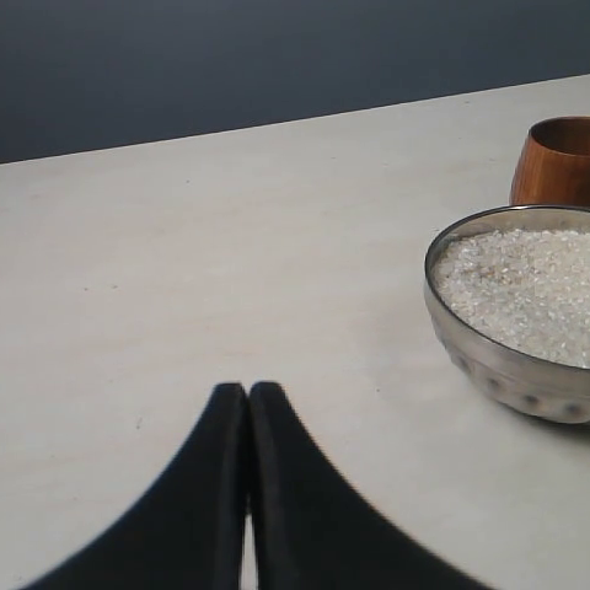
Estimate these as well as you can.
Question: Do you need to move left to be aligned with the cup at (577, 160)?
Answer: No

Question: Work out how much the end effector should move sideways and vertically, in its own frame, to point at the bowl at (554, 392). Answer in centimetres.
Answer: right by 13.6 / down by 7.3

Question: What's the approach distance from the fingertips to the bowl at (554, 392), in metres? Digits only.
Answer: 0.130

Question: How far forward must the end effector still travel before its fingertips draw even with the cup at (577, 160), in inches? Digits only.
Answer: 10.9

